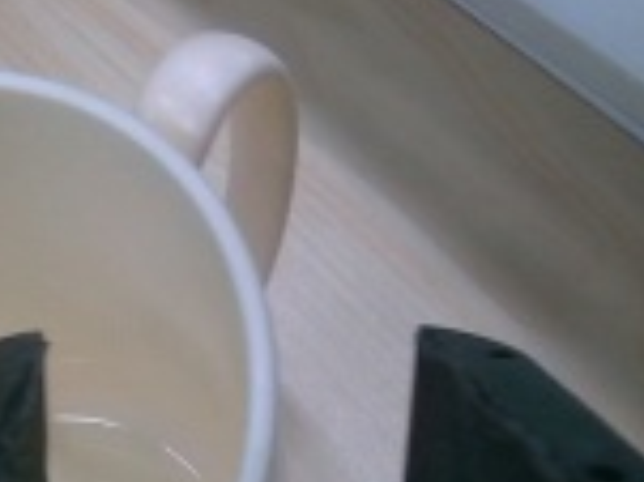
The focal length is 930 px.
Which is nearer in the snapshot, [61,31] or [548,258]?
[548,258]

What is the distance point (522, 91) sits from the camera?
0.219 meters

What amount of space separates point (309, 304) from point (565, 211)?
55mm

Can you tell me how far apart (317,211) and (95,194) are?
9.2 centimetres

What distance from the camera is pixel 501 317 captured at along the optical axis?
188mm

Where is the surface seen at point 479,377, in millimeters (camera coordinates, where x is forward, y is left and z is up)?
(90, -14, -13)

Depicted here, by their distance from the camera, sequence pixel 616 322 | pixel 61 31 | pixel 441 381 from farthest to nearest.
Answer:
pixel 61 31, pixel 616 322, pixel 441 381

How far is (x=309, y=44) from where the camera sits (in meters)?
0.228

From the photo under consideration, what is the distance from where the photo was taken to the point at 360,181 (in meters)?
0.206

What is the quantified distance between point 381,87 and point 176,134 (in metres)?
0.113

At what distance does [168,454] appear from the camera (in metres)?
0.172

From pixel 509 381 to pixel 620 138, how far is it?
134 millimetres

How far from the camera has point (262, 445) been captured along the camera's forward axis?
0.079 m

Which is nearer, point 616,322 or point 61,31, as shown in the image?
point 616,322

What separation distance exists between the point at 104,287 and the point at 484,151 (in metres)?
0.102

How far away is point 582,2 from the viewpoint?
21.0 centimetres

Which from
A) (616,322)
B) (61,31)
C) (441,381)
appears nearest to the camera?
(441,381)

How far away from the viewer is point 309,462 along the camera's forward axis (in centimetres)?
17.2

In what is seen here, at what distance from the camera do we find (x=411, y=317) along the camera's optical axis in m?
0.188

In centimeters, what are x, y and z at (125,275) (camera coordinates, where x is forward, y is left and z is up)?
(13.0, 2.8, -0.5)

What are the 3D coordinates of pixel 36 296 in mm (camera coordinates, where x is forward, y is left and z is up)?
(138, 44, -8)

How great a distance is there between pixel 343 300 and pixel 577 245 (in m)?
0.047

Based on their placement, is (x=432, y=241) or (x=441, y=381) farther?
(x=432, y=241)
